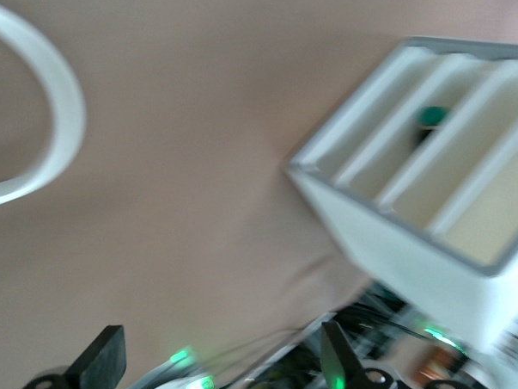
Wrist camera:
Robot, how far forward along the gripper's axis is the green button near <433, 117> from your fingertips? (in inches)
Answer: 12.1 in.
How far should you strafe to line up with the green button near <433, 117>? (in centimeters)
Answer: Right by 26.9 cm.
